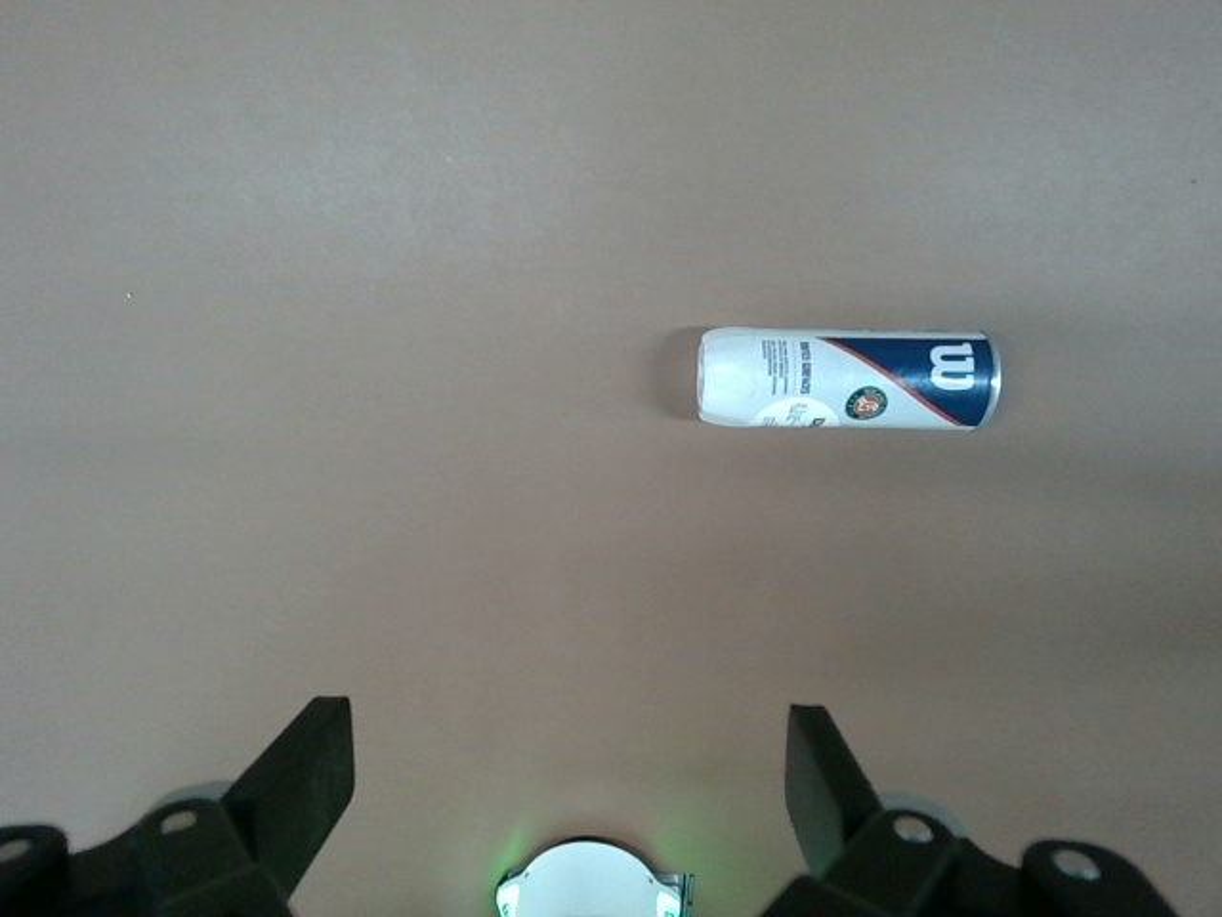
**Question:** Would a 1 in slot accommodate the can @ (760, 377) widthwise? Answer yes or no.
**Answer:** No.

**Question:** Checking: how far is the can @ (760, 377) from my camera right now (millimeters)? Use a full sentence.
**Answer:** Measured from the camera, the can @ (760, 377) is 532 mm away.

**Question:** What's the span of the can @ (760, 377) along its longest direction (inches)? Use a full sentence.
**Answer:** The longest visible dimension of the can @ (760, 377) is 8 in.

